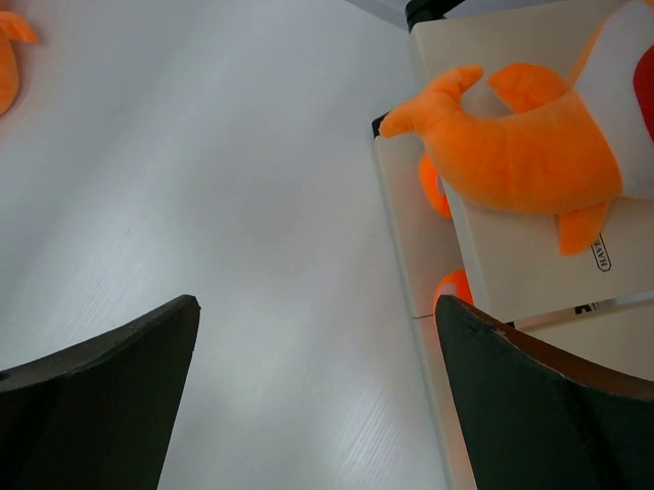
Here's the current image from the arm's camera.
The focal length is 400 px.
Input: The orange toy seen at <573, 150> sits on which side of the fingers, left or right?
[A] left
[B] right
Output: [B] right
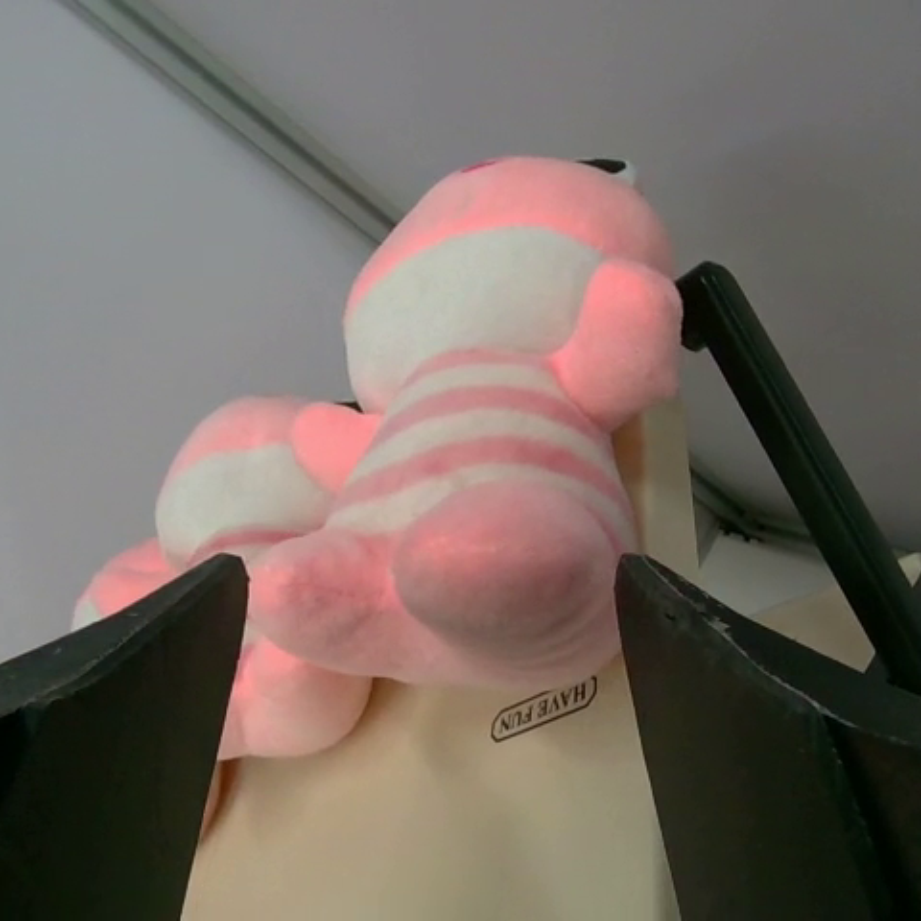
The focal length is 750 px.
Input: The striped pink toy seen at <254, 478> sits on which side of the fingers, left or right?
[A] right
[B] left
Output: [B] left
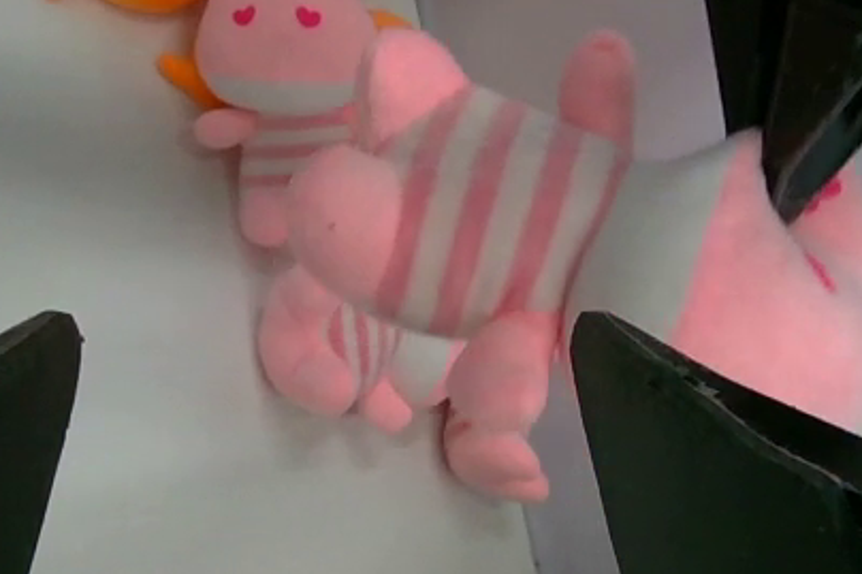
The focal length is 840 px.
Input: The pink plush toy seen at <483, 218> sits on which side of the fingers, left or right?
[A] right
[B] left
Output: [A] right
